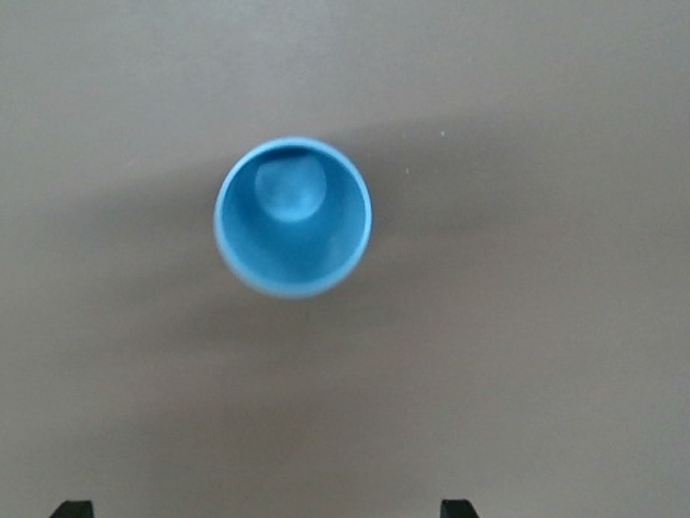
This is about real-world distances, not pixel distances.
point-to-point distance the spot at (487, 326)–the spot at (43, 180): 32.8 centimetres
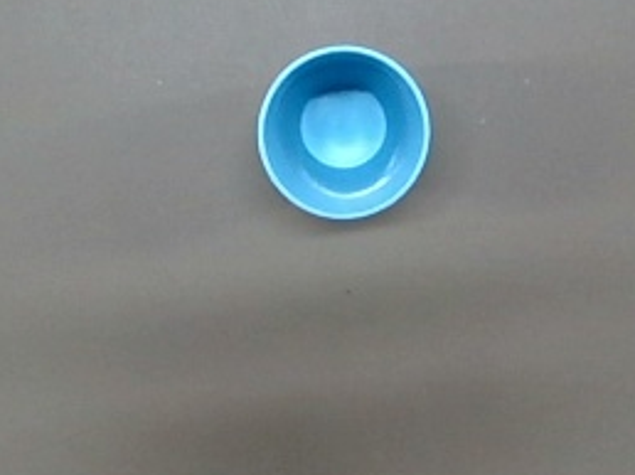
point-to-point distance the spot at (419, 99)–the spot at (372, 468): 23.2 centimetres
